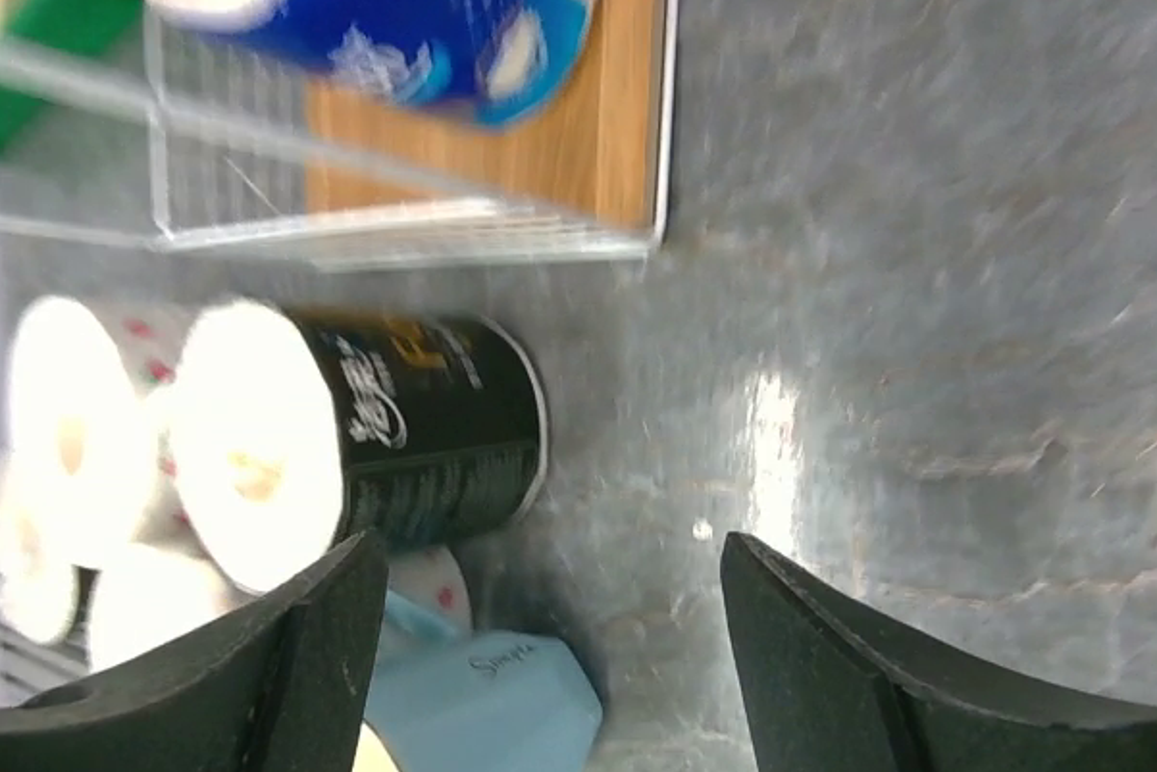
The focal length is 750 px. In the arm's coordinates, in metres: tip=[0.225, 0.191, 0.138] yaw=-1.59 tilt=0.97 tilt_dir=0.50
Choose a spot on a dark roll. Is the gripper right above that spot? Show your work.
Dark roll: pixel (412, 445)
Spot straight below the gripper: (779, 485)
Gap right in the picture: about -0.092 m
Gap up in the picture: about 0.014 m
Picture right, in the arm's axes = (cos(yaw), sin(yaw)) = (cos(-1.59), sin(-1.59)) = (-0.019, -1.000)
Picture up, in the arm's axes = (-sin(yaw), cos(yaw)) = (1.000, -0.019)
Move = gap right * picture right + gap up * picture up = -0.092 * (-0.019, -1.000) + 0.014 * (1.000, -0.019) = (0.016, 0.092) m
Goal = tip + move = (0.225, 0.191) + (0.016, 0.092) = (0.241, 0.283) m
Distance to move = sqrt(0.016^2 + 0.092^2) = 0.093 m
Lined up (within 0.02 m)? 0.093 >= 0.02, so no
